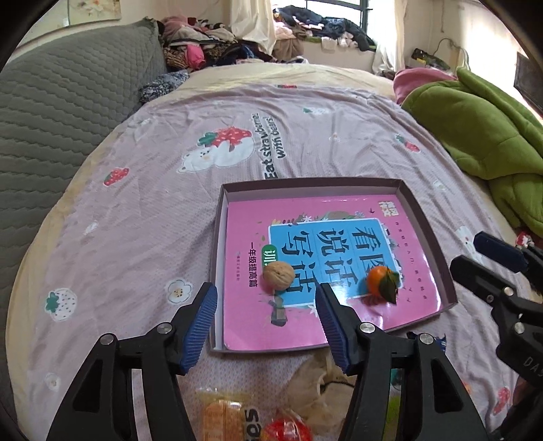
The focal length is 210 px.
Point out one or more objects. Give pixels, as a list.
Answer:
- green blanket (481,135)
- grey quilted headboard (68,112)

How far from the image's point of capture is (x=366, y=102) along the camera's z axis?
21.83 inches

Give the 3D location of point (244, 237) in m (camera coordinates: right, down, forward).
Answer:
(-0.031, 0.007, 0.274)

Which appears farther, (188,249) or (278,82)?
(278,82)

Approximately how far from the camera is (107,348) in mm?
54

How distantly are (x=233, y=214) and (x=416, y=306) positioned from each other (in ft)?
0.92

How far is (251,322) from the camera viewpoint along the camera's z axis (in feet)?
0.69

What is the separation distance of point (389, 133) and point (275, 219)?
40.7 cm

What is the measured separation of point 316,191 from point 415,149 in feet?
1.12

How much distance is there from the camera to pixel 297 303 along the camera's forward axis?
0.22 m

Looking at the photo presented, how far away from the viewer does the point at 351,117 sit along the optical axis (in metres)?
0.47

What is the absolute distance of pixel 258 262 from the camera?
254mm

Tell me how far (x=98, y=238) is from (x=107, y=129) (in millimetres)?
640

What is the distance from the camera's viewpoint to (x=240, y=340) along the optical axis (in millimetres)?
200

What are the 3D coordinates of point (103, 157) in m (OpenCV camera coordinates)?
(-0.458, -0.209, 0.421)

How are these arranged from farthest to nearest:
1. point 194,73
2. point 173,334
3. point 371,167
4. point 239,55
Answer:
1. point 239,55
2. point 194,73
3. point 371,167
4. point 173,334

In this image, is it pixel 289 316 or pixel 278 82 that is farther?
pixel 278 82

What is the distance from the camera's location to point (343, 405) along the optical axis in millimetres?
120
